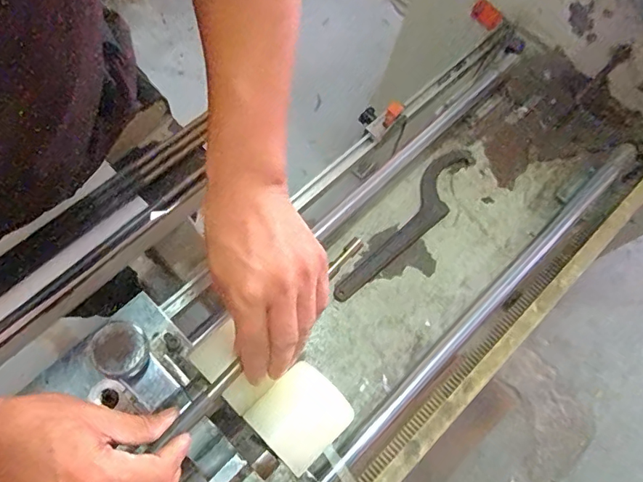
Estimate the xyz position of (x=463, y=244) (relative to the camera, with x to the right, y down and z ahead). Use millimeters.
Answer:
(211, 9, 751)

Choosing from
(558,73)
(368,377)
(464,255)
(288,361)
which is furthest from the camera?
(558,73)

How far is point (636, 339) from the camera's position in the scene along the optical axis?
1.458 metres

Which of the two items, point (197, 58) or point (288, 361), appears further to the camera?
point (197, 58)

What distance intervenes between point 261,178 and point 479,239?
0.484 metres

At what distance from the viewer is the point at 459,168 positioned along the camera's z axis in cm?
79.4

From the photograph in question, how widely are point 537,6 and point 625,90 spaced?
0.204 meters

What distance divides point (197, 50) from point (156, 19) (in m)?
0.152

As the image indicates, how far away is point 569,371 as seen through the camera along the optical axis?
1.394 metres

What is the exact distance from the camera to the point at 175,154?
2.065 feet

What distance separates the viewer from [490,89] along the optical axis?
85.6cm

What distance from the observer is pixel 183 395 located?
39.8 cm

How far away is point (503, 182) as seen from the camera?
0.800 m

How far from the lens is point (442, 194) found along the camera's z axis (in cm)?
77.4

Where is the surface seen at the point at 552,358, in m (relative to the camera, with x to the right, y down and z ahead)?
(0.654, 0.341, 1.408)

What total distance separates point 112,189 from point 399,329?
1.419 feet

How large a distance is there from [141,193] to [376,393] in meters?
0.411

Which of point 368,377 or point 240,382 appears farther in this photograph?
point 368,377

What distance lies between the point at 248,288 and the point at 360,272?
1.309ft

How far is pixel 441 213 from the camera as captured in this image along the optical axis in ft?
2.506

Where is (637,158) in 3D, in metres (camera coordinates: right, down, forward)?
(0.493, -0.126, 0.811)

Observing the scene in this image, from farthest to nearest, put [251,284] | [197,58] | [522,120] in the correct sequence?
1. [197,58]
2. [522,120]
3. [251,284]

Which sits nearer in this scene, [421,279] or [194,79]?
[421,279]
